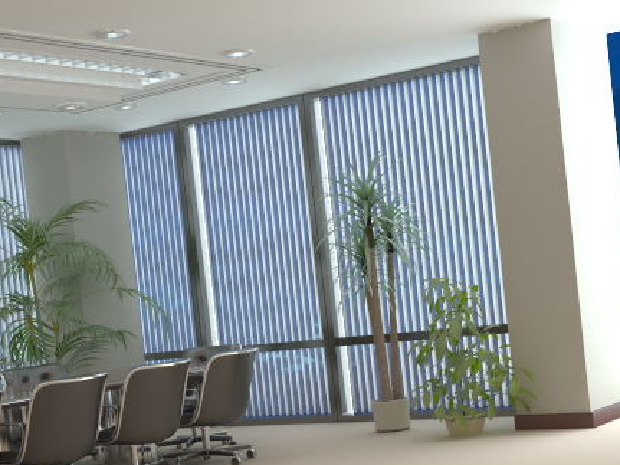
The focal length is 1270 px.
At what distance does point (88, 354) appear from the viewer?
40.2ft

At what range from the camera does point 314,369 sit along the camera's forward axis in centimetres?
1195

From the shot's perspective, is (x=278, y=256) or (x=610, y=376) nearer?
(x=610, y=376)

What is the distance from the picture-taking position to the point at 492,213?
10.9 metres

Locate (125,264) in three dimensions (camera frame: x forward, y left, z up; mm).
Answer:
(12839, 1860, -326)

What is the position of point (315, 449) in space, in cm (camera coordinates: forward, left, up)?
(979, -5, -169)

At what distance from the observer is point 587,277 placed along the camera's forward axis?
9541mm

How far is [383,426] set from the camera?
10.4 metres

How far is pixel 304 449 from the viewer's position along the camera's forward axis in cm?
987

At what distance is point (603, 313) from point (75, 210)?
5.30 metres

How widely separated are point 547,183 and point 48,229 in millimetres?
4725

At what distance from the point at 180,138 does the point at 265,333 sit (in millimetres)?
2108

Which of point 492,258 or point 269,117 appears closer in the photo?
point 492,258

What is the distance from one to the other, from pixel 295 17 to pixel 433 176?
3.05m

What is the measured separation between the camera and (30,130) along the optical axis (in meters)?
12.2

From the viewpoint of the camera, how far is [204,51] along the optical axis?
9300mm

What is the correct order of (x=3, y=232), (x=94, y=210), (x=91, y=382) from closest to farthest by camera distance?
(x=91, y=382) → (x=94, y=210) → (x=3, y=232)

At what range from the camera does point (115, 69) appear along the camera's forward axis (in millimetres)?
9720

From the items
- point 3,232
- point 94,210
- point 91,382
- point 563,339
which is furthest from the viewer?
point 3,232

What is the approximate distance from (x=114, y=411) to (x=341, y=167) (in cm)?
333

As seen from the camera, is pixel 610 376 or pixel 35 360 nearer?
pixel 610 376

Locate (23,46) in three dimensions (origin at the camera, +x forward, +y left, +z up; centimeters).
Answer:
(850, 189, 122)

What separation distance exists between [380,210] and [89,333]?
285cm
